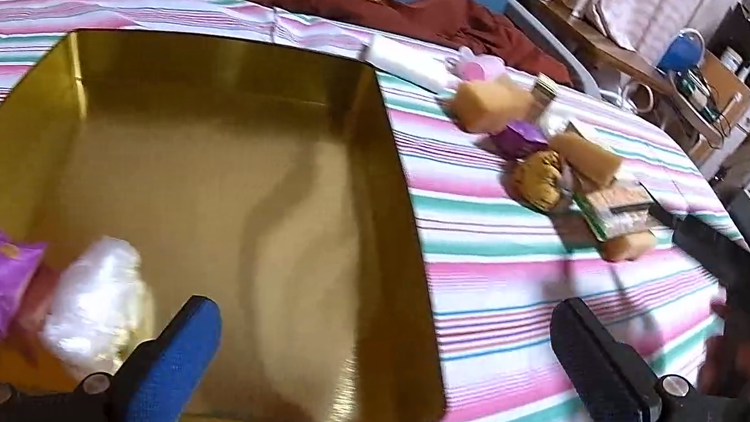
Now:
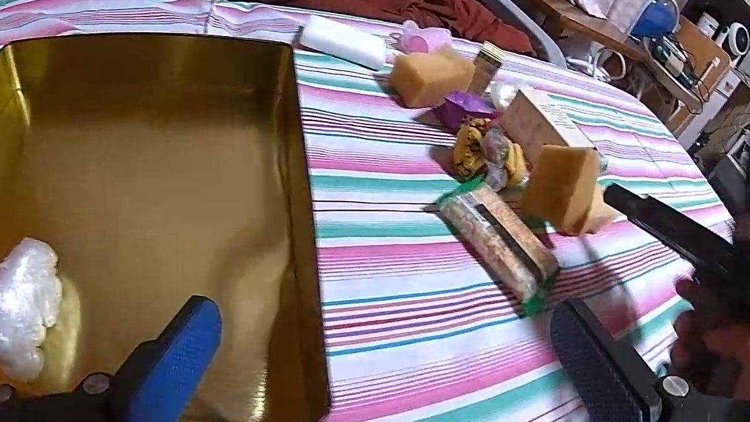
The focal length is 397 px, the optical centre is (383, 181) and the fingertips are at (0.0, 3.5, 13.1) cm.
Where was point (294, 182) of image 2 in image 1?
[376, 198]
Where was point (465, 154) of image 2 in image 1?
[528, 181]
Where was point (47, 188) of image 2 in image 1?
[113, 184]
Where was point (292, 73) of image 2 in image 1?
[375, 90]
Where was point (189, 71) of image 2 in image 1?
[260, 78]
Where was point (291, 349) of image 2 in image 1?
[381, 360]
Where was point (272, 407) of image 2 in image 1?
[362, 415]
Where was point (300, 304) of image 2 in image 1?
[393, 316]
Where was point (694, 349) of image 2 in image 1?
[723, 367]
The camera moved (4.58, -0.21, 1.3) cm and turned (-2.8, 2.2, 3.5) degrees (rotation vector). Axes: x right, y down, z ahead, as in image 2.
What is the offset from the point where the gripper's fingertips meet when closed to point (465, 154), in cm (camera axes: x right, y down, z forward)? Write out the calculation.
Same point in image 1: (528, 181)
Lens distortion: too large to triangulate
Depth by eye ~ 33.5 cm
Right of the camera = (x - centre x) * depth / focal length = (465 - 383) * 33.5 / 397 = 6.9 cm
Down from the camera = (y - centre y) * depth / focal length = (154 - 181) * 33.5 / 397 = -2.3 cm
From the fingertips = (right, down, depth) - fingertips = (6.9, -2.3, 33.5) - (0.0, 3.5, 13.1) = (6.9, -5.8, 20.4) cm
Between the fingers? no
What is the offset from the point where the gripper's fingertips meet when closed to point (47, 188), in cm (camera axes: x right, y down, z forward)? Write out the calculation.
Same point in image 1: (113, 184)
Lens distortion: too large to triangulate
Depth by eye ~ 20.1 cm
Right of the camera ~ -23.4 cm
Down from the camera ~ 0.5 cm
From the fingertips = (right, down, depth) - fingertips = (-23.4, 0.5, 20.1) - (0.0, 3.5, 13.1) = (-23.4, -3.0, 7.0) cm
Between the fingers? no
